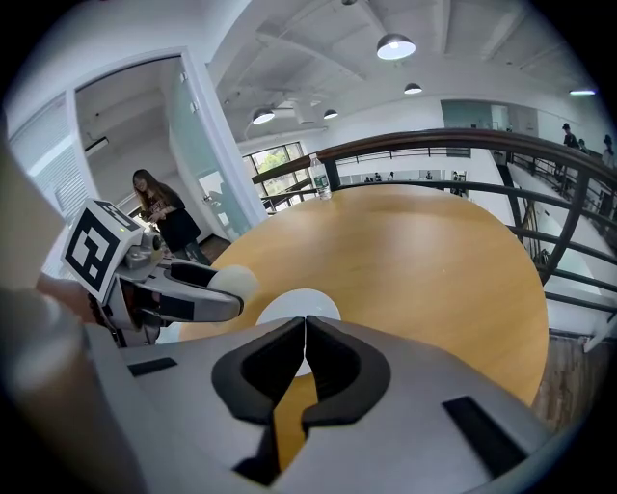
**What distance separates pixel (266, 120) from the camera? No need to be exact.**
about 268 centimetres

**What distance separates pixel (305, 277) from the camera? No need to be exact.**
about 32 centimetres

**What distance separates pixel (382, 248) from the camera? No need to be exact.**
about 31 centimetres

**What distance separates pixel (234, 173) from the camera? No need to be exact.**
about 103 centimetres

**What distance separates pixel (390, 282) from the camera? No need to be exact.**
about 23 centimetres

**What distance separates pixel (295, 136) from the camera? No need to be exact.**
about 466 centimetres

